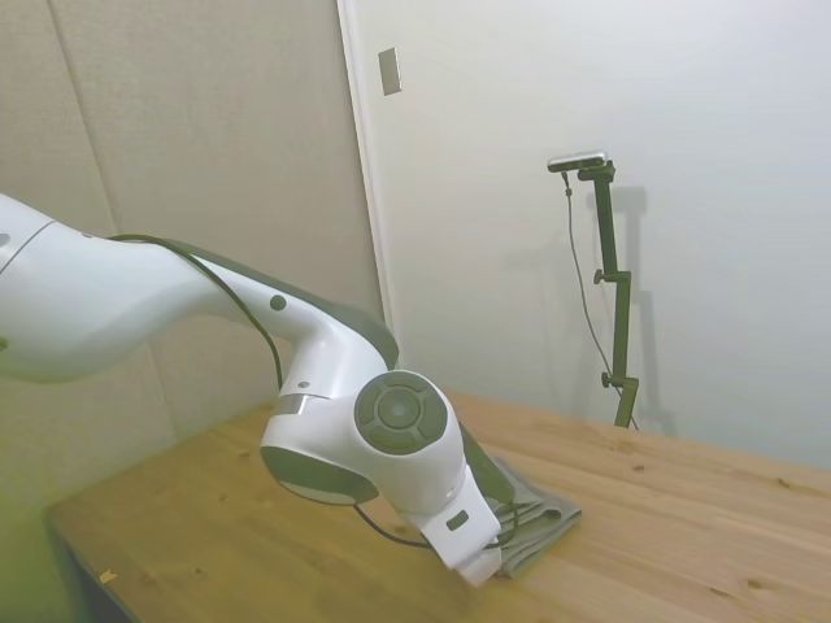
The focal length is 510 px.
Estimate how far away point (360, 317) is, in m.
0.485
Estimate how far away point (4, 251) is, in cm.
31.2
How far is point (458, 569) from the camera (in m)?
0.480
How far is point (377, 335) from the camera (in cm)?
48.7
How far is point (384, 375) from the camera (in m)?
0.405
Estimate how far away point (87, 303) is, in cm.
33.3
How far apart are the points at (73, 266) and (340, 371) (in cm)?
21.5
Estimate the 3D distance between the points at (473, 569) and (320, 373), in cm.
23.9
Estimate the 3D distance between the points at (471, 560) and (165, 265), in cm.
37.8
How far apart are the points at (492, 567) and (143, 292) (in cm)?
40.9
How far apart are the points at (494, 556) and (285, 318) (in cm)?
30.5
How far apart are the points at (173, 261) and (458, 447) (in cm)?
27.0
